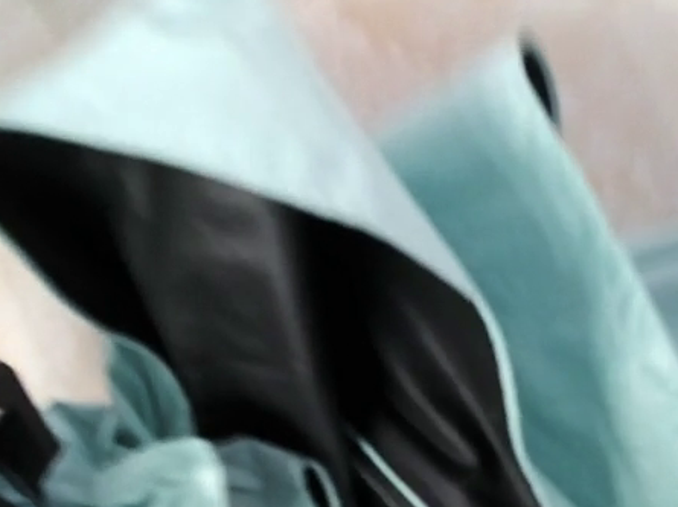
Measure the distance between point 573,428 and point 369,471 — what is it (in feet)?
0.129

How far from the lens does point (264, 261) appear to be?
14.1 centimetres

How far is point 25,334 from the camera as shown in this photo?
298 millimetres

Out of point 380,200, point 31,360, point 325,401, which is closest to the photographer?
point 380,200

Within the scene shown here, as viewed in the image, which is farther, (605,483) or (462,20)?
(462,20)

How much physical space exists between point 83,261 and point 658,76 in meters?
0.140

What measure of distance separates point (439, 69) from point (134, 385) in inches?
4.75

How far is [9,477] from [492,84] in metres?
0.161

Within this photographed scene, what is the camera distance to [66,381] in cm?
27.0

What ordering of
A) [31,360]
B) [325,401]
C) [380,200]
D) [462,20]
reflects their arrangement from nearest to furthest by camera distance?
[380,200]
[325,401]
[462,20]
[31,360]

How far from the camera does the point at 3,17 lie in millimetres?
440

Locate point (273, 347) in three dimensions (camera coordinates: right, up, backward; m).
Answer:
(-0.013, -0.018, -0.148)

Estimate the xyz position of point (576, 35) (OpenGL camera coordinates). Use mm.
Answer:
(61, 56, -192)

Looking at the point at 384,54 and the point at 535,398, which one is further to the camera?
the point at 384,54

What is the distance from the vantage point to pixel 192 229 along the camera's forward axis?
0.481 feet

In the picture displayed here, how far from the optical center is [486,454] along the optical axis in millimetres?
129

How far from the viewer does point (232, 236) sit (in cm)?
14.2

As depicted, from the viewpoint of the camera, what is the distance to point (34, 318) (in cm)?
29.7

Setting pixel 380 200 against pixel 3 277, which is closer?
pixel 380 200

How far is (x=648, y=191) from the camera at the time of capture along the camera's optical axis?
0.166 meters

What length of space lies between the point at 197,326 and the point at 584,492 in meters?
0.082

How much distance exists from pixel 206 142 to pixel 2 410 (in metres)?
0.121

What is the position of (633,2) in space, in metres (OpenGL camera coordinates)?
(0.074, 0.064, -0.185)
